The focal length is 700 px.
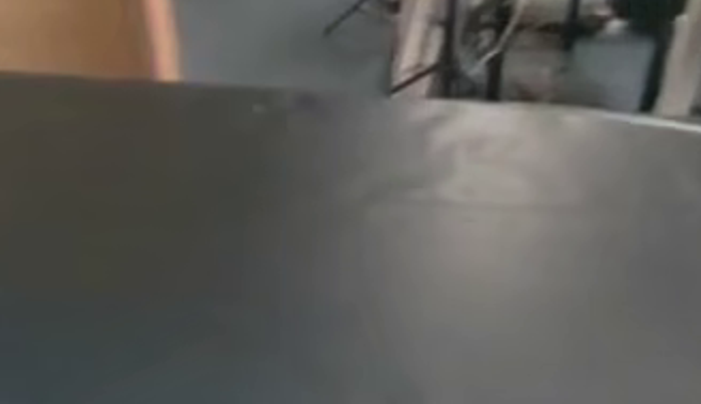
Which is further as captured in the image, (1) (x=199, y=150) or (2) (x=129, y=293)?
(1) (x=199, y=150)

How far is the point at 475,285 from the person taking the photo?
30.4cm

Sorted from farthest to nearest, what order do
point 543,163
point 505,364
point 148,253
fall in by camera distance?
point 543,163, point 148,253, point 505,364

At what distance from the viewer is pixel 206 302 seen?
29.7 cm

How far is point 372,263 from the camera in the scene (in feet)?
1.05

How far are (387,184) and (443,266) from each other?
3.15 inches

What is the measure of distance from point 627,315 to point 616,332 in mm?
14

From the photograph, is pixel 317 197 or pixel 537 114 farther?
pixel 537 114

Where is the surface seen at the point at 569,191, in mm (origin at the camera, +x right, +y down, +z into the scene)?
(119, -5, 377)

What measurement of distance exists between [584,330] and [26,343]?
0.731ft

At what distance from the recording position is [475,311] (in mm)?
289

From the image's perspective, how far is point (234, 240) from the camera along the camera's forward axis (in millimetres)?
339

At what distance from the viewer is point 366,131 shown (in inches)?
17.65

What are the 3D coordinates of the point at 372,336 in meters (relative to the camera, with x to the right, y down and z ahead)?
(0.009, 0.054, 0.275)

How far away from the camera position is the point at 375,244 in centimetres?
33.3

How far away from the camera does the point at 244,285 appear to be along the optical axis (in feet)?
1.01

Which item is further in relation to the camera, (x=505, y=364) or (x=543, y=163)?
(x=543, y=163)

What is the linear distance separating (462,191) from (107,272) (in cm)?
18.5

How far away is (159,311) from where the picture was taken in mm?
293

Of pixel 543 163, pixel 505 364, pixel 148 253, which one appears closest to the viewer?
pixel 505 364

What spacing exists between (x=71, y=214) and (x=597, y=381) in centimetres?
26.5

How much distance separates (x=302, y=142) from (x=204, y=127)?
0.07m

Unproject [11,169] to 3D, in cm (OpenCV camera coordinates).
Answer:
(-19.3, -1.7, 41.0)
